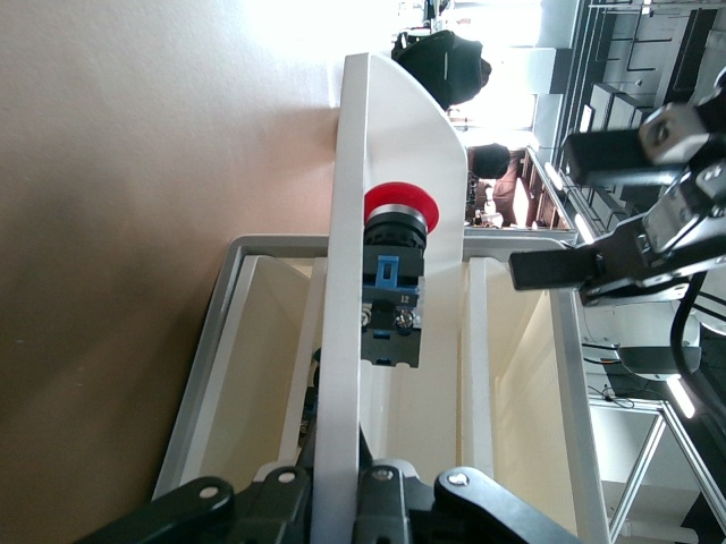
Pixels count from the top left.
depth from camera for the spot at pixel (x=429, y=440)
(in cm) Use a full sentence.

The estimated depth of the spot at pixel (x=429, y=440) from the camera is 32.2 cm.

From this vantage point, how far off is the spot at pixel (x=271, y=494)? (in cm) Use a full sentence.

Seen from the camera, the spot at pixel (x=271, y=494) lies at a depth of 10.9 cm.

What's the depth of the spot at pixel (x=210, y=189) in this frame? (in cm) Use a full sentence.

Measured from the camera, the spot at pixel (x=210, y=189) is 35.5 cm away.

So how far away from us is the spot at pixel (x=355, y=75) in this picture? (in cm) Use a full sentence.

The spot at pixel (x=355, y=75) sits 20.1 cm from the camera.

Tell me the distance from the viewpoint to the spot at pixel (x=418, y=376). (in cm) Use a full sentence.

From the viewpoint of this photo, the spot at pixel (x=418, y=376) is 34.0 cm away.

Find the distance between the spot at pixel (x=166, y=397) and the camera. (in cm) Use a full sentence.

Along the camera's viewing axis, the spot at pixel (x=166, y=397) is 31.2 cm out.

Would you say the spot at pixel (x=262, y=130) sits under 90 cm away from the camera?

yes

